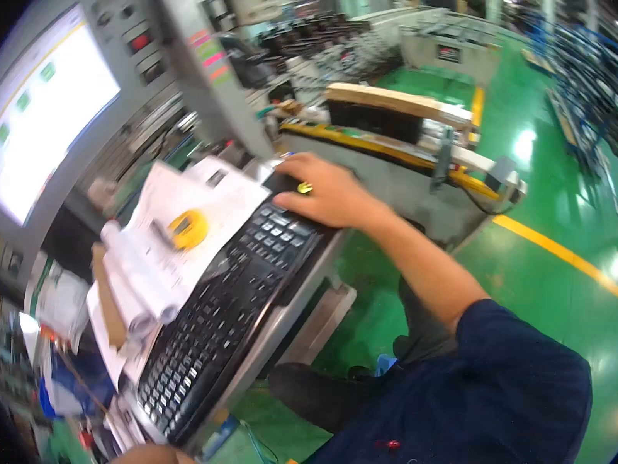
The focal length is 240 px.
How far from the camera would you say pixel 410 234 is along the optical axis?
1.017 feet

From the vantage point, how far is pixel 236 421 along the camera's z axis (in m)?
1.12

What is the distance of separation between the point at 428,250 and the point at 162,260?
0.43 metres

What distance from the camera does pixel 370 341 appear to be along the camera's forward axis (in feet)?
3.99

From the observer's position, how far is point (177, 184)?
421 mm

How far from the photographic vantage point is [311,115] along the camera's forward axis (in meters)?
1.14

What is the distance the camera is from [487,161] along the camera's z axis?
0.75 m

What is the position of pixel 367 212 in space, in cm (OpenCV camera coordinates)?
(8.1, -2.8, 32.2)

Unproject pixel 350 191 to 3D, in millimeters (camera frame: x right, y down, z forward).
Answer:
(58, -57, 333)

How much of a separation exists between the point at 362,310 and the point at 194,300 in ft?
3.70

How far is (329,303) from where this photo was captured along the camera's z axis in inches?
47.67

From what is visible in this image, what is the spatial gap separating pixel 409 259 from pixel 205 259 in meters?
0.31

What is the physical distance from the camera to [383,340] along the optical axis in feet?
4.09

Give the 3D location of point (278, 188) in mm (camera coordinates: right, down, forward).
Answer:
(-53, -75, 402)

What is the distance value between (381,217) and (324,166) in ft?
0.37

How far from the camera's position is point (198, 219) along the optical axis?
0.37 m
